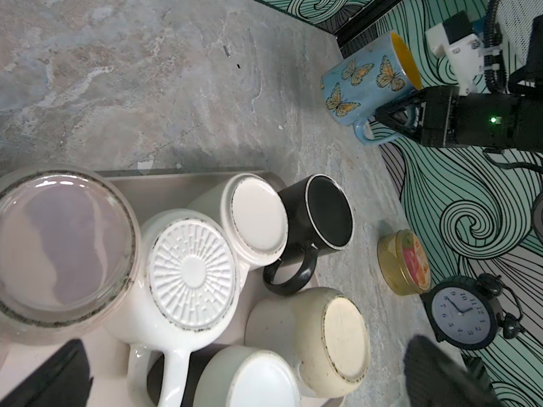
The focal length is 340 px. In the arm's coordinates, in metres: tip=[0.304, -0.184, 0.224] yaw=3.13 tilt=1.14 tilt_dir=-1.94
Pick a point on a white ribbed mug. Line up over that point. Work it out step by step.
White ribbed mug: at (193, 272)
Spot straight below the gripper: (54, 375)
Gap right in the image: about 0.055 m
Gap up in the image: about 0.059 m
Image right, in the arm's axes = (cos(yaw), sin(yaw)) = (cos(3.13), sin(3.13)) = (-1.000, 0.012)
Image up, in the arm's axes = (-sin(yaw), cos(yaw)) = (-0.012, -1.000)
Move = gap right * image right + gap up * image up = 0.055 * (-1.000, 0.012) + 0.059 * (-0.012, -1.000) = (-0.056, -0.058) m
New position = tip + move = (0.304, -0.184) + (-0.056, -0.058) = (0.248, -0.242) m
Distance to move = sqrt((-0.056)^2 + (-0.058)^2) = 0.081 m
Lined up already (within 0.02 m)? 0.081 >= 0.02, so no
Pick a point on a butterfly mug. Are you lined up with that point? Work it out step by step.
Butterfly mug: at (371, 84)
Spot straight below the gripper: (54, 375)
Gap right in the image: about 0.269 m
Gap up in the image: about 0.307 m
Image right, in the arm's axes = (cos(yaw), sin(yaw)) = (cos(3.13), sin(3.13)) = (-1.000, 0.012)
Image up, in the arm's axes = (-sin(yaw), cos(yaw)) = (-0.012, -1.000)
Move = gap right * image right + gap up * image up = 0.269 * (-1.000, 0.012) + 0.307 * (-0.012, -1.000) = (-0.273, -0.304) m
New position = tip + move = (0.304, -0.184) + (-0.273, -0.304) = (0.031, -0.488) m
Distance to move = sqrt((-0.273)^2 + (-0.304)^2) = 0.409 m
Lined up (within 0.02 m)? 0.409 >= 0.02, so no
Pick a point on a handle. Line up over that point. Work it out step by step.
Handle: at (361, 135)
Spot straight below the gripper: (54, 375)
Gap right in the image: about 0.321 m
Gap up in the image: about 0.285 m
Image right, in the arm's axes = (cos(yaw), sin(yaw)) = (cos(3.13), sin(3.13)) = (-1.000, 0.012)
Image up, in the arm's axes = (-sin(yaw), cos(yaw)) = (-0.012, -1.000)
Move = gap right * image right + gap up * image up = 0.321 * (-1.000, 0.012) + 0.285 * (-0.012, -1.000) = (-0.324, -0.281) m
New position = tip + move = (0.304, -0.184) + (-0.324, -0.281) = (-0.020, -0.465) m
Distance to move = sqrt((-0.324)^2 + (-0.281)^2) = 0.429 m
Lined up already (within 0.02 m)? 0.429 >= 0.02, so no
